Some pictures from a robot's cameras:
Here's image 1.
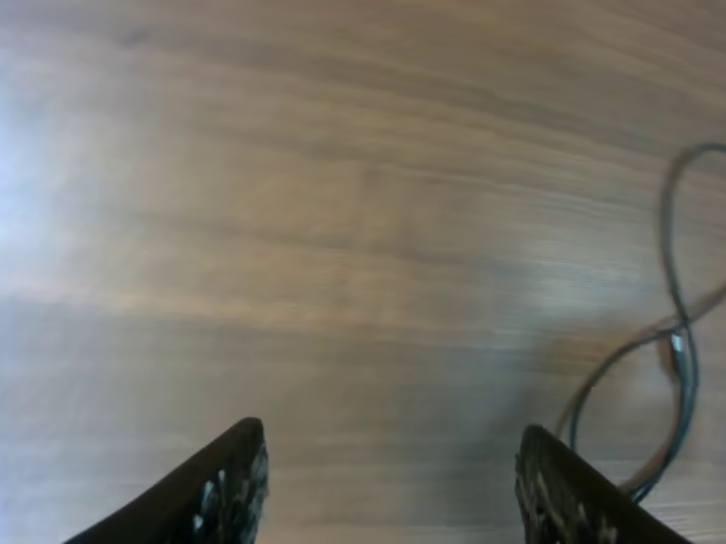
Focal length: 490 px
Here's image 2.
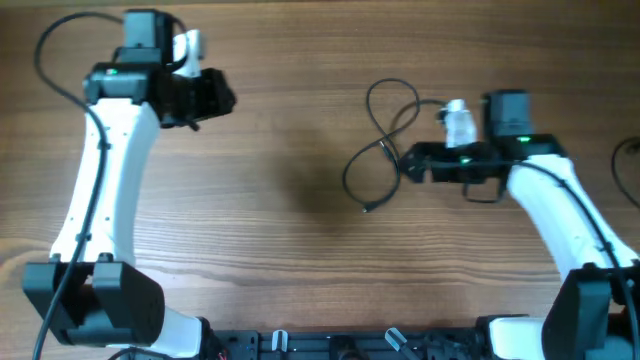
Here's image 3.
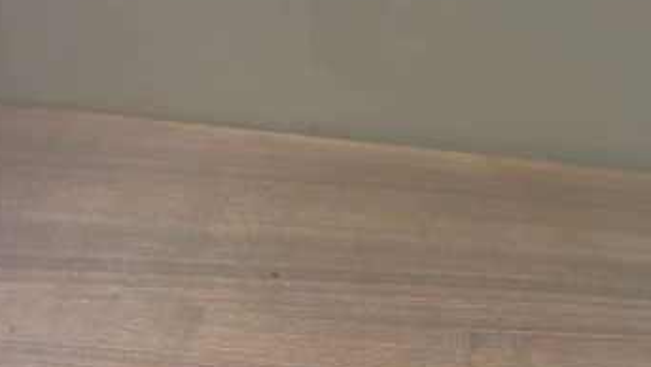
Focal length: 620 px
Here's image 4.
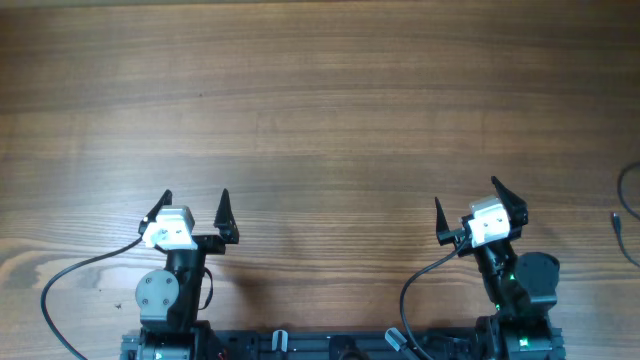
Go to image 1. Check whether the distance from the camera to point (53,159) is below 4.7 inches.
no
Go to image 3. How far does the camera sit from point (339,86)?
24.4 inches
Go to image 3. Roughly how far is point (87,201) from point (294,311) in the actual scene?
7.9 inches
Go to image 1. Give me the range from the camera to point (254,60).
10.8 inches
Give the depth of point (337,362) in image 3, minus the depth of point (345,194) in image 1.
2.1 inches
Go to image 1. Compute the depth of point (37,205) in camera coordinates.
10.0 inches
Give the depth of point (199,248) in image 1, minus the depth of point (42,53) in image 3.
-14.1 inches
